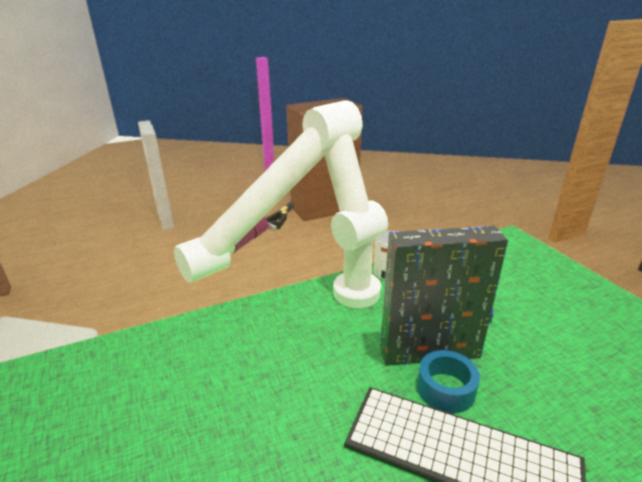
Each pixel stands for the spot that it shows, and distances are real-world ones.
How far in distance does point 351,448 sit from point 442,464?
14.4 centimetres

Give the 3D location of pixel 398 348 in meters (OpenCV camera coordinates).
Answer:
(0.152, 0.210, 0.876)

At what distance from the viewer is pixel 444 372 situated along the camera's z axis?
34.41 inches

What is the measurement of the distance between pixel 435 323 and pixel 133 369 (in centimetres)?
60.1

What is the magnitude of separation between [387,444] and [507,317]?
456 mm

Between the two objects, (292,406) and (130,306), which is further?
(130,306)

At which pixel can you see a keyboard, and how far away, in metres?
(452, 445), 0.729 metres

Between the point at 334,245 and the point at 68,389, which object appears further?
the point at 334,245

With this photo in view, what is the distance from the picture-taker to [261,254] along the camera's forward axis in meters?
2.823

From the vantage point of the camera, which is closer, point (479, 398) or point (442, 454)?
point (442, 454)

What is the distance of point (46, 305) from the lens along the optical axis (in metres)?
2.400

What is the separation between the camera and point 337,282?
1.085 metres

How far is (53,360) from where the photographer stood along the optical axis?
0.919 meters

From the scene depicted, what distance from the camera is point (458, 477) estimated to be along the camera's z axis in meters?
0.680

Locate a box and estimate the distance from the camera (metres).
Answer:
(439,291), 0.814 metres

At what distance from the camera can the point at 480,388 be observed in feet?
2.782

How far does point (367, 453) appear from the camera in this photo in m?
0.723

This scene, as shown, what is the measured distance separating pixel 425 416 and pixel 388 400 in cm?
6.8

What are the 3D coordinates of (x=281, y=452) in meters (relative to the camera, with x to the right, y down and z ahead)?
(-0.065, 0.346, 0.737)
